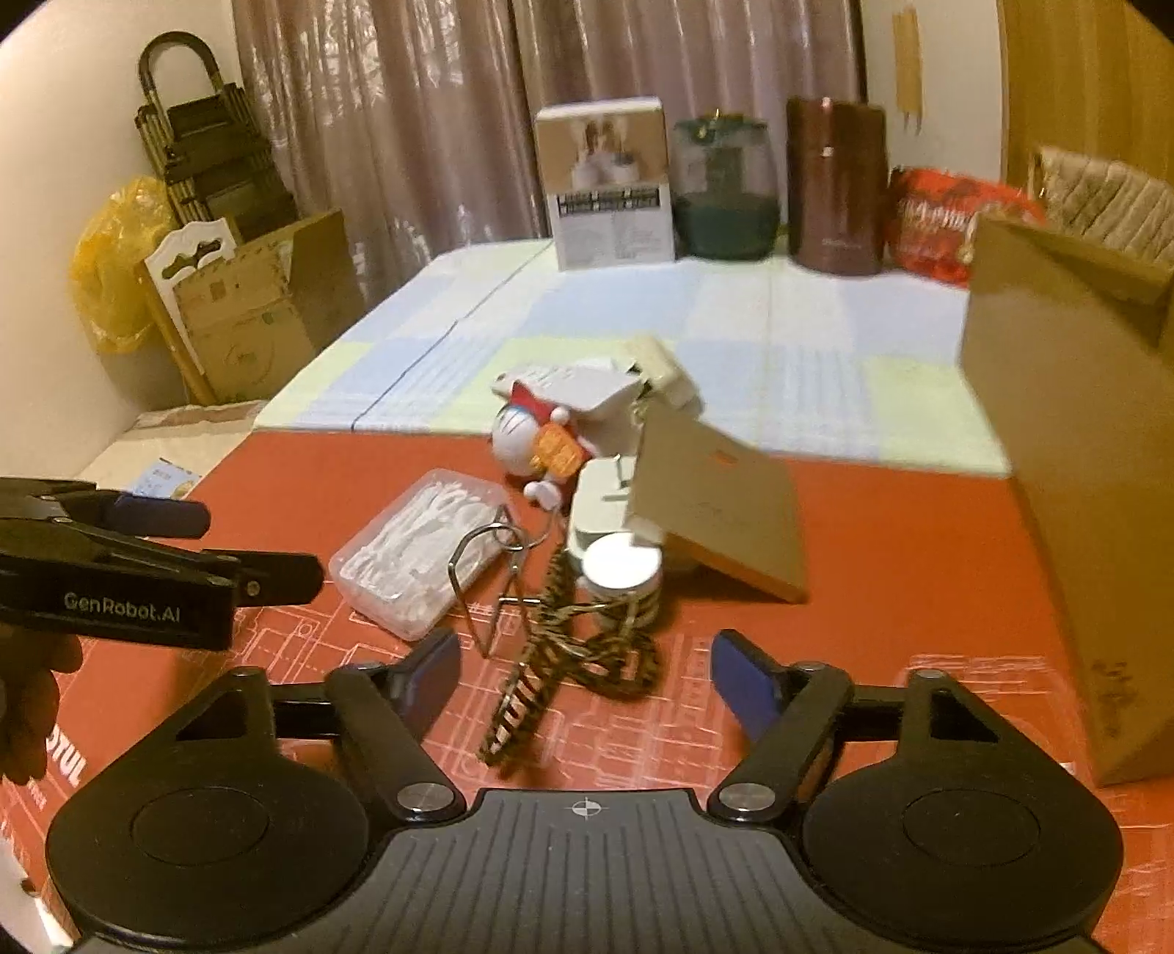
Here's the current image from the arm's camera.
<question>is a 5 cm opening between the fingers too small for the small white-lidded jar? (Y/N)</question>
<answer>N</answer>
<question>What horizontal direction, left or right, takes the large cardboard box at column 258, row 312 to the small white-lidded jar in this picture?</question>
<answer>right</answer>
<question>The large cardboard box at column 258, row 312 doesn't move, so does the small white-lidded jar have to travel farther from the camera or closer to the camera to get to it?</question>
<answer>farther</answer>
